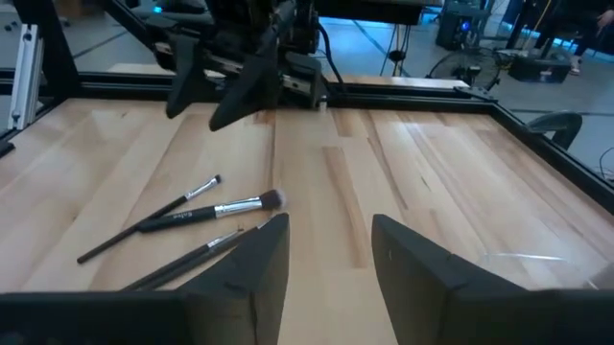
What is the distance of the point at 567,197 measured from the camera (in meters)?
0.38

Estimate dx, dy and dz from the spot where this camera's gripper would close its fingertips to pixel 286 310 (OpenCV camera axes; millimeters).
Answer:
(-24, 84, 124)

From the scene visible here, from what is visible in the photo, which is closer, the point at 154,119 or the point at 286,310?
the point at 286,310

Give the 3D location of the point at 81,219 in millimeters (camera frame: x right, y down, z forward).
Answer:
(-210, 43, 290)

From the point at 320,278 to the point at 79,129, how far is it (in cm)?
38.8

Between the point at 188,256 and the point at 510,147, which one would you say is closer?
the point at 188,256

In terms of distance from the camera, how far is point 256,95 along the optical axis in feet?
0.98

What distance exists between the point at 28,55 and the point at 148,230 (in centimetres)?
35.5

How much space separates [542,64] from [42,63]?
4.36 metres

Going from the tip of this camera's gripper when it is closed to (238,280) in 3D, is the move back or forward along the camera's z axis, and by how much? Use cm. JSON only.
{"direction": "back", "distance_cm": 4.8}

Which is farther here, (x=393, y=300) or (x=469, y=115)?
(x=469, y=115)

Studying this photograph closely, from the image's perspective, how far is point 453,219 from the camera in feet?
1.08

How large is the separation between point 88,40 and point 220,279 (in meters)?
4.29

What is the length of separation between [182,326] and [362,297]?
0.23 metres

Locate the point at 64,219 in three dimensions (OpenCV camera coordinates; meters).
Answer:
(-0.224, 0.043, 0.288)

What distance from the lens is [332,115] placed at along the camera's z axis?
515 millimetres

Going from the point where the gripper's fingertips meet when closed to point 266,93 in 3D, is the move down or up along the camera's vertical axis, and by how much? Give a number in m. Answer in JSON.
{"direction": "up", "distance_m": 0.097}

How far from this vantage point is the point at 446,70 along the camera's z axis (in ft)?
8.52

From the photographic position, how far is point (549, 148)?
1.462 feet

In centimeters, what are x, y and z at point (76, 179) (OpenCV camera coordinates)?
(-24.9, 0.6, 33.7)

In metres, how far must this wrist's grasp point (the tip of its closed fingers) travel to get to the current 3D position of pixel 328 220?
0.21

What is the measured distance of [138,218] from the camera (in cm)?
29.6

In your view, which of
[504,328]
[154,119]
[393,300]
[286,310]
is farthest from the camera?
[154,119]

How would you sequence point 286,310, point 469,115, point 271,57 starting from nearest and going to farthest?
point 286,310 → point 271,57 → point 469,115

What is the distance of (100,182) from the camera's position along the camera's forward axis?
0.34 metres

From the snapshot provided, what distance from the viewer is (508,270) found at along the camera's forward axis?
279 millimetres

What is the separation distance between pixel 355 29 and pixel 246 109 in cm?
436.2
